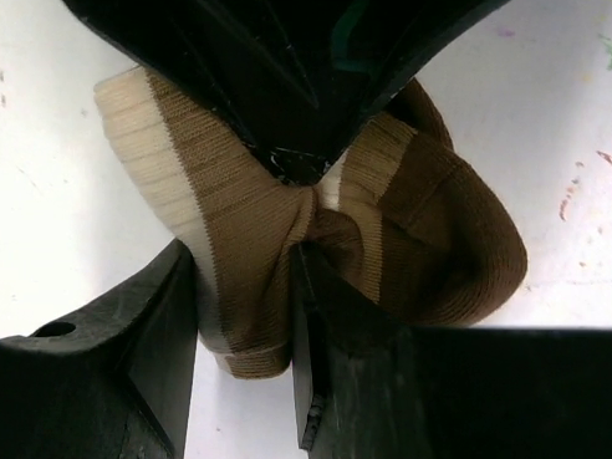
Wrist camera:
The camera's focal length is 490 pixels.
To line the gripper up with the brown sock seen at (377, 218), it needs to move 3.8 cm right.
